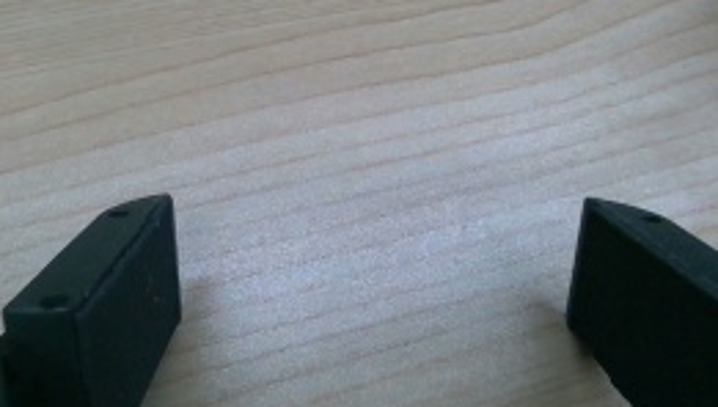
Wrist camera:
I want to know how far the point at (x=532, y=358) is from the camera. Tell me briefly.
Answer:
The camera is separated from the point at (x=532, y=358) by 10.8 centimeters.
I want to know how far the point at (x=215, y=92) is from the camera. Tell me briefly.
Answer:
The camera is separated from the point at (x=215, y=92) by 13.0 centimeters.
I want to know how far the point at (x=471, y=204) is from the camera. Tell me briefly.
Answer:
The camera is separated from the point at (x=471, y=204) by 12.1 centimeters.
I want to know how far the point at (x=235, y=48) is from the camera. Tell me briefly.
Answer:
The camera is separated from the point at (x=235, y=48) by 13.6 centimeters.
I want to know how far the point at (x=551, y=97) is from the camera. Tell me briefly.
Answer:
The camera is separated from the point at (x=551, y=97) by 13.6 centimeters.
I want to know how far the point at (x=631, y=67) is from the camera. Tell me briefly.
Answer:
The camera is separated from the point at (x=631, y=67) by 14.1 centimeters.
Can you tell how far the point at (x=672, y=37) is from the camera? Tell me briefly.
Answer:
The distance between the lens and the point at (x=672, y=37) is 14.7 centimeters.
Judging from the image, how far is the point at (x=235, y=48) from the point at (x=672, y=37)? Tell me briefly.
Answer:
The estimated distance from the point at (x=672, y=37) to the point at (x=235, y=48) is 10.4 centimeters.
